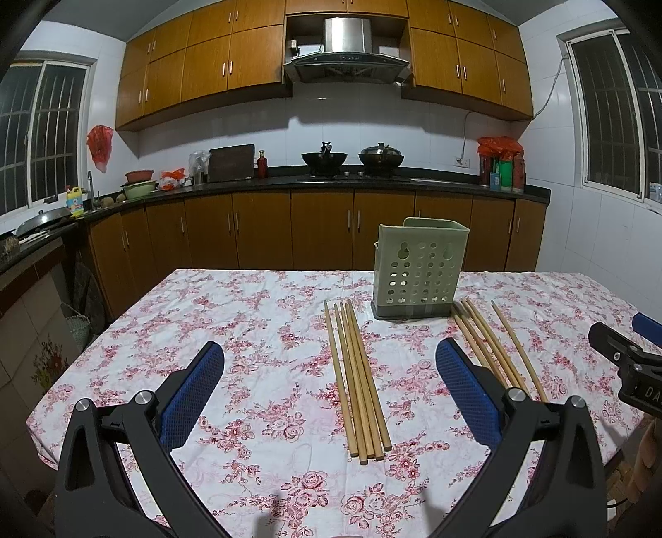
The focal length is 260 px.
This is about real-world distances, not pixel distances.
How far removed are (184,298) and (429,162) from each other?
2.115 metres

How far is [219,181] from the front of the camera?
194.5cm

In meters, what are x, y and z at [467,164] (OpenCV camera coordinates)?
(1.230, -0.938, 1.912)

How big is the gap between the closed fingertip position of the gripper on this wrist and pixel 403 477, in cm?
15.4

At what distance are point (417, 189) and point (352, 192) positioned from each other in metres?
0.416

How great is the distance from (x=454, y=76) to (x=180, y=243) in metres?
2.388

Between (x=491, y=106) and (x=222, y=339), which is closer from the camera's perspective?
(x=222, y=339)

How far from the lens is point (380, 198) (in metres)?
1.513

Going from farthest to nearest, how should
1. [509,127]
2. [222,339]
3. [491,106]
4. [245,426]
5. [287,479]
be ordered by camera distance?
[509,127] > [491,106] > [222,339] > [245,426] > [287,479]

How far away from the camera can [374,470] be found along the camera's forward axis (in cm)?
16.3

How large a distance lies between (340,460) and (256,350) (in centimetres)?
18.6

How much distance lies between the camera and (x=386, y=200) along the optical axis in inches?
59.62

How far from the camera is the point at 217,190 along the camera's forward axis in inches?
59.26

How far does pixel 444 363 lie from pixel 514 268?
2.096 metres

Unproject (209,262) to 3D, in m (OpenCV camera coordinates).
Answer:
(-0.861, -0.048, 1.688)

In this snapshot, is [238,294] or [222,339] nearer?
[222,339]

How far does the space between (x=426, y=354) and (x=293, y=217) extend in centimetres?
137.9

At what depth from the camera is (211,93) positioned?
1417 millimetres

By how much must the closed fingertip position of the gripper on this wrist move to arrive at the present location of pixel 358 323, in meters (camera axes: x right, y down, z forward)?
(0.043, 0.048, 0.246)

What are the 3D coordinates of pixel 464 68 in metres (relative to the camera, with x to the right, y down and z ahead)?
(1.014, -1.516, 1.284)

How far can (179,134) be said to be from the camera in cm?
185.9

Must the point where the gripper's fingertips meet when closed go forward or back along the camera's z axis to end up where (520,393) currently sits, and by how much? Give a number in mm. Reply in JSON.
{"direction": "back", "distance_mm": 70}

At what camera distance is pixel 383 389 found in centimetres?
25.6

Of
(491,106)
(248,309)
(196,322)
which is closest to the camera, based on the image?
(196,322)

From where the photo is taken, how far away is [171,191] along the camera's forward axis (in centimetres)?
170.6

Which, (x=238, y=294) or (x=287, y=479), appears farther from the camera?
(x=238, y=294)

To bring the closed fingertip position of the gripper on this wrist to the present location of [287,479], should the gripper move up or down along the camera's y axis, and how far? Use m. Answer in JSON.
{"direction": "down", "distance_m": 0.138}
